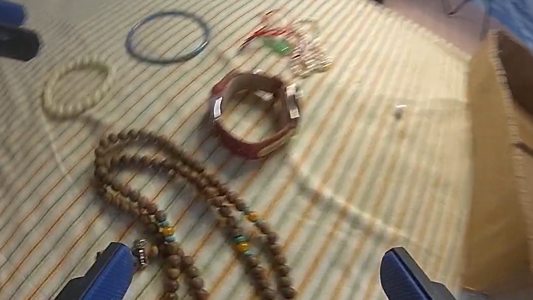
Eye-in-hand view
* **the red-strap watch at x=235, y=82 z-depth:** 20.4 cm.
* **required jaw opening for the red-strap watch at x=235, y=82:** 5.4 cm.
